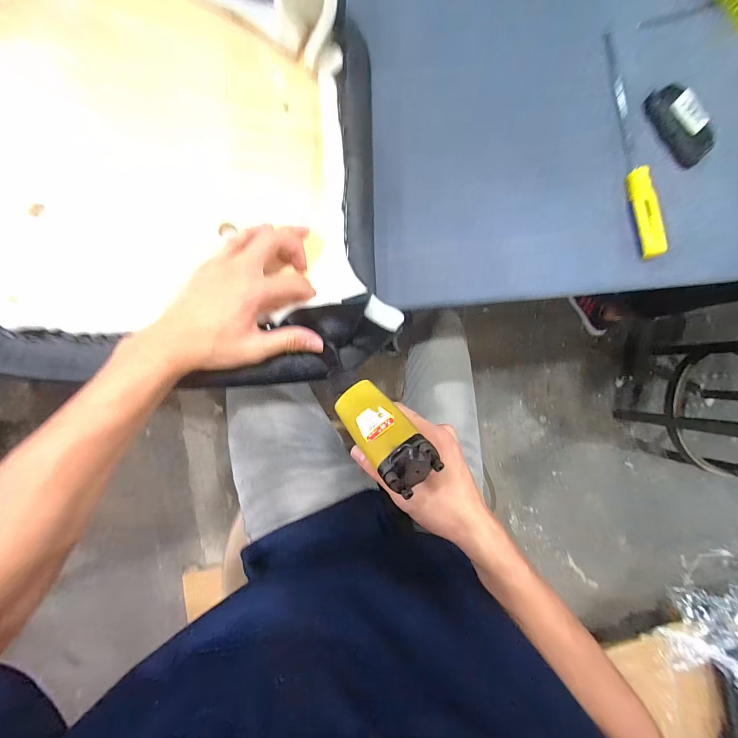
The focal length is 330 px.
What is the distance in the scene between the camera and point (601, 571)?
4.302ft

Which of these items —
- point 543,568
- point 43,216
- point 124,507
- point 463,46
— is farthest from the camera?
point 543,568

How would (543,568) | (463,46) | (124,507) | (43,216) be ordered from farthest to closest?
(543,568)
(124,507)
(463,46)
(43,216)

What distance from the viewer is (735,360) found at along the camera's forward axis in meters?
1.28

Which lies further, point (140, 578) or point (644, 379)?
point (644, 379)

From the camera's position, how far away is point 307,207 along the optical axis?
36.9 centimetres

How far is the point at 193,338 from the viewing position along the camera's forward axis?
0.27 meters

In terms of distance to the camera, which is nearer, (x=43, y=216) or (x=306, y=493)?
(x=43, y=216)

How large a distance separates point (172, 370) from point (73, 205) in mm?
213

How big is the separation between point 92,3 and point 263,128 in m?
0.18

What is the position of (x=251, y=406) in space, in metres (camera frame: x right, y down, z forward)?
(-0.179, 0.057, 0.510)

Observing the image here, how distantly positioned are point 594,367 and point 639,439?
0.33 metres

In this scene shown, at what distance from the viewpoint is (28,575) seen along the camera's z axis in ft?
0.79

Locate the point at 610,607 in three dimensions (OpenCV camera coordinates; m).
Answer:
(0.891, 0.879, 1.229)

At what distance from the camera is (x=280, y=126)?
35.3 cm

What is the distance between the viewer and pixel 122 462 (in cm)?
102.9

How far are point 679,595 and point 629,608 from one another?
176 mm

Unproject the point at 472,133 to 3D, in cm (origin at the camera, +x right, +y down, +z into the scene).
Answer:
(13.5, -30.7, 43.5)

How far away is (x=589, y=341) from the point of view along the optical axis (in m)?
1.28

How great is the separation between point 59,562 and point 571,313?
4.827 ft

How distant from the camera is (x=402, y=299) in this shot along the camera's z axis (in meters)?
0.41

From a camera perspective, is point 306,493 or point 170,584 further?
point 170,584

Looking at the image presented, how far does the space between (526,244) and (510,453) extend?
1011 mm
